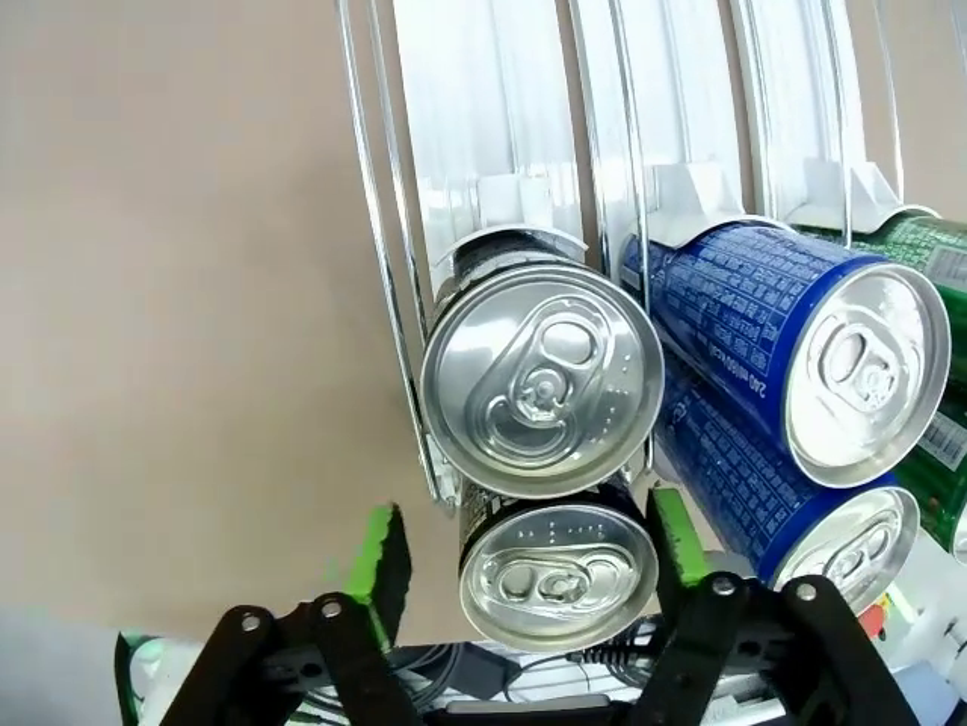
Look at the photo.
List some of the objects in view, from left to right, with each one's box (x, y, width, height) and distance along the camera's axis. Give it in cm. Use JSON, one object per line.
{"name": "blue soda can", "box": [648, 222, 302, 267], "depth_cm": 10.0}
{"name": "blue soda can", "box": [654, 351, 266, 262], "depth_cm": 13.3}
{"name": "green soda can", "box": [799, 213, 168, 179], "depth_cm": 13.1}
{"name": "green soda can", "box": [894, 390, 73, 174], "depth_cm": 13.2}

